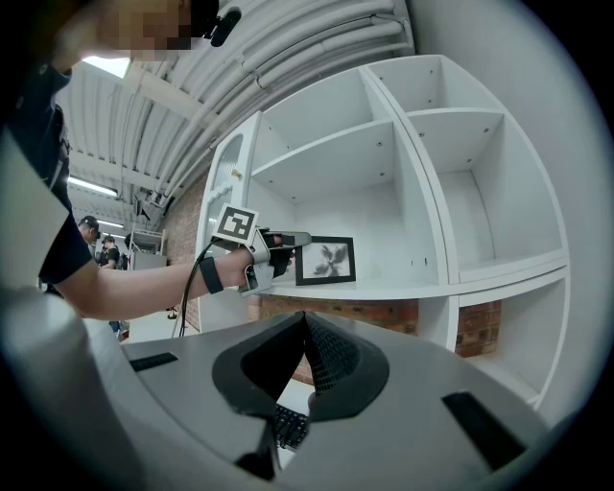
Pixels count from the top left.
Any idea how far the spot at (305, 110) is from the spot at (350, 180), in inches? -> 13.7 in
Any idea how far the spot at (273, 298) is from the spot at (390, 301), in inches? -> 19.9 in
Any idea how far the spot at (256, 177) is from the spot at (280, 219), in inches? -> 6.4 in
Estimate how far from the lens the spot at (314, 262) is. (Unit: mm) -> 331 mm
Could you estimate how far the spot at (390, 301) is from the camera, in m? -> 0.426 m
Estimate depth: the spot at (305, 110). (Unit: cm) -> 44.7 cm
